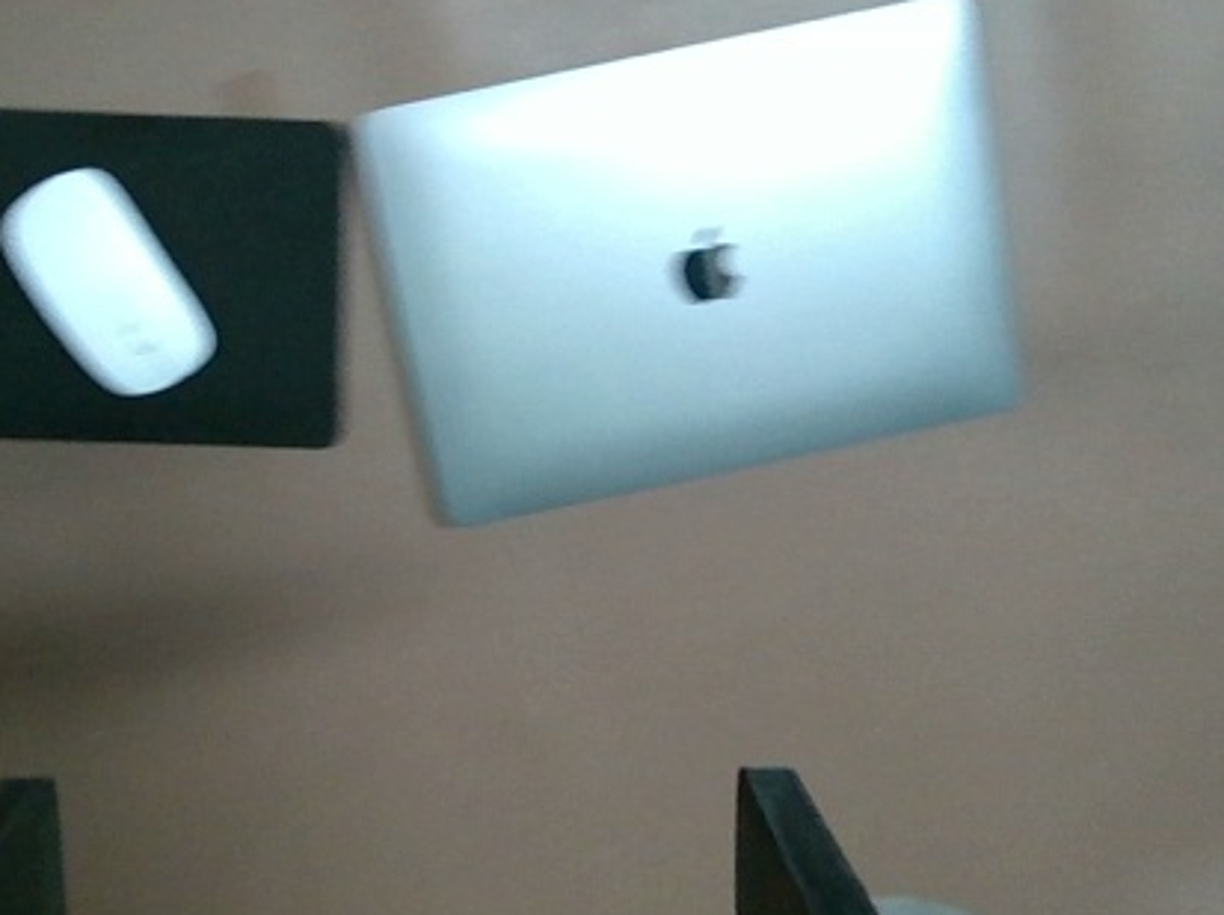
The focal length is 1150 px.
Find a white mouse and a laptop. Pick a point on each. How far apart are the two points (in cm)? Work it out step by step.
White mouse: at (105, 276), depth ≈ 53.7 cm
Laptop: at (692, 256), depth ≈ 56.6 cm
Gap in the image plane ≈ 28.0 cm
Depth gap = 56.6 − 53.7 = 2.9 cm
Total distance = √(gap in the image plane² + depth gap²) = √(28.0² + 2.9²) = 28.1 cm
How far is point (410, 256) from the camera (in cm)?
55.9
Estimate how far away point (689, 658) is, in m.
0.606
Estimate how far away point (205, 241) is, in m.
0.558
